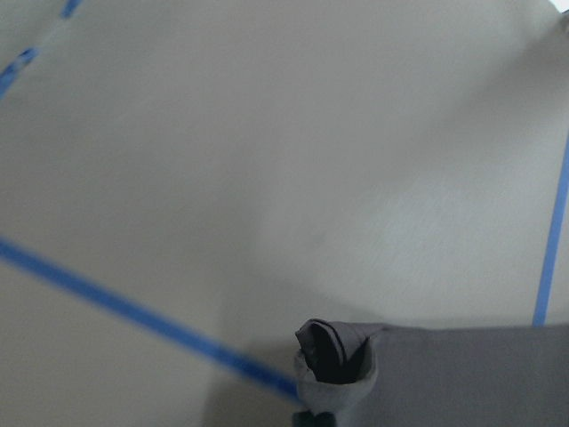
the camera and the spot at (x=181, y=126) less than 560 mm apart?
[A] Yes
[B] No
[A] Yes
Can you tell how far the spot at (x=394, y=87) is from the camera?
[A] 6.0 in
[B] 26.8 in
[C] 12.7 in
[C] 12.7 in
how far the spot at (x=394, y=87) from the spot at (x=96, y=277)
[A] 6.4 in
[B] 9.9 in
[B] 9.9 in
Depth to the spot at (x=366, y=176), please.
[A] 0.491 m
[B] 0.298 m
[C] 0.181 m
[B] 0.298 m
